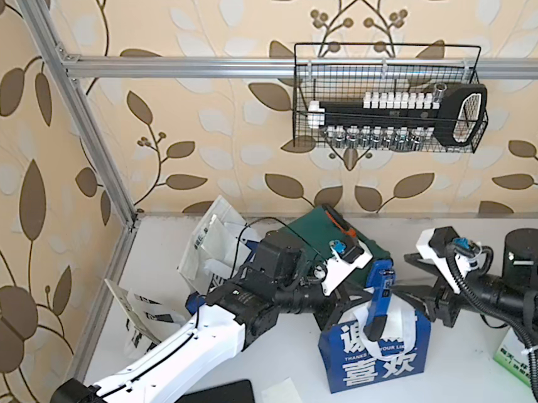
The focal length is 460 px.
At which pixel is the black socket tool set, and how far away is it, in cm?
(448, 116), 85.3 cm
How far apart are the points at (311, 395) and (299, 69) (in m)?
0.647
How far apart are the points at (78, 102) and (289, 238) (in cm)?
65.8
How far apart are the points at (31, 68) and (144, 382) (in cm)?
72.9
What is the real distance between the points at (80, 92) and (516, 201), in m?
1.084
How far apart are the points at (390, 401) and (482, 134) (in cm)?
54.2
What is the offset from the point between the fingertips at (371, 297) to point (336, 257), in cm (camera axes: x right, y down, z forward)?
-6.2, -6.5, -9.8
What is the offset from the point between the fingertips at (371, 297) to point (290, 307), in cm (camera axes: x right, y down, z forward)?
-12.8, 0.9, -9.3
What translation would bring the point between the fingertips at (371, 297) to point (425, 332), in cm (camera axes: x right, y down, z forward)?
11.1, 7.2, 8.8
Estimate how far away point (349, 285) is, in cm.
73.5
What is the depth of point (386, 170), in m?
1.153
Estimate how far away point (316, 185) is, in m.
1.190
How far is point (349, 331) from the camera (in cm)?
83.2
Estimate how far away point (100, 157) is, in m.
1.100
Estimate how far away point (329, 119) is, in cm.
87.0
